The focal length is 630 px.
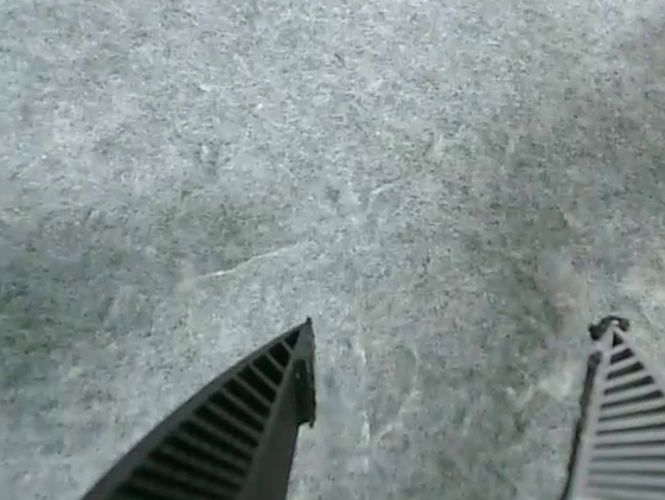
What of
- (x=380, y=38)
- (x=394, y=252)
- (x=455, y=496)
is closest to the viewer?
(x=455, y=496)

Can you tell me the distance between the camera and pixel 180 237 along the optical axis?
20.0cm

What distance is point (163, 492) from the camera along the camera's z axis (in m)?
0.087

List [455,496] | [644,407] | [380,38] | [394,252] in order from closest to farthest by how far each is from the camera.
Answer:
[644,407] → [455,496] → [394,252] → [380,38]

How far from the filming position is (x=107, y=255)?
19.3 cm

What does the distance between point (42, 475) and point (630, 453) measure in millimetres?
149

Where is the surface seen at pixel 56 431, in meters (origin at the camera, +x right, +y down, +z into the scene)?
(-0.075, 0.049, 0.175)

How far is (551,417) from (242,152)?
137mm

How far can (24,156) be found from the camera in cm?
19.7

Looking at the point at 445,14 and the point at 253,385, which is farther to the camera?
the point at 445,14

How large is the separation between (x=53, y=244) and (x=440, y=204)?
0.420 feet

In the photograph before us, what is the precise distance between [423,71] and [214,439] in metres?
0.183

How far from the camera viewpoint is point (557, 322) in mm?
221

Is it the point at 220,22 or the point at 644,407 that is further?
the point at 220,22

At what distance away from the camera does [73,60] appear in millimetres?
212

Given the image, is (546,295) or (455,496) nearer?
(455,496)

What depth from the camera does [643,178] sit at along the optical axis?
25.1 cm

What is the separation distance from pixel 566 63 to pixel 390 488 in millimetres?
185

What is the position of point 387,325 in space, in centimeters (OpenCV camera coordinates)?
(1.8, 2.5, 20.6)

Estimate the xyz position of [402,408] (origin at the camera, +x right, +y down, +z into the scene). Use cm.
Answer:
(2.2, 5.0, 19.8)

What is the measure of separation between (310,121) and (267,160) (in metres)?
0.023

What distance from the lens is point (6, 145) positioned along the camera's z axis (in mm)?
197

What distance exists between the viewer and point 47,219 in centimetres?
19.3
